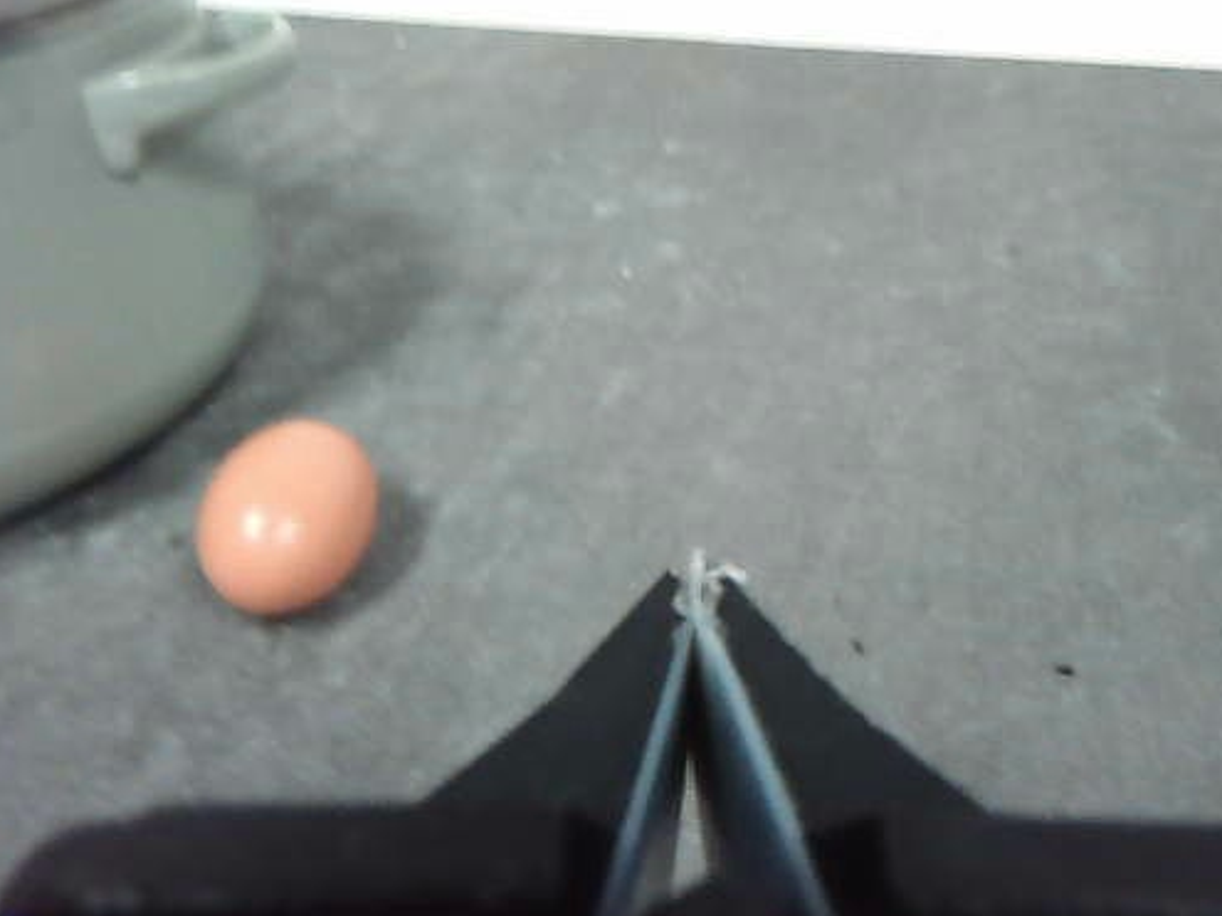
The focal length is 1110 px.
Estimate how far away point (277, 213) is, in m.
0.501
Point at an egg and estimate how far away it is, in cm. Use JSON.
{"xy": [287, 514], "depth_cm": 28.1}
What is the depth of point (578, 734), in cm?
8.9
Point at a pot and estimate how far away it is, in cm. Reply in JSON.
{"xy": [80, 280], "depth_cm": 29.7}
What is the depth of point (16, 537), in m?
0.319
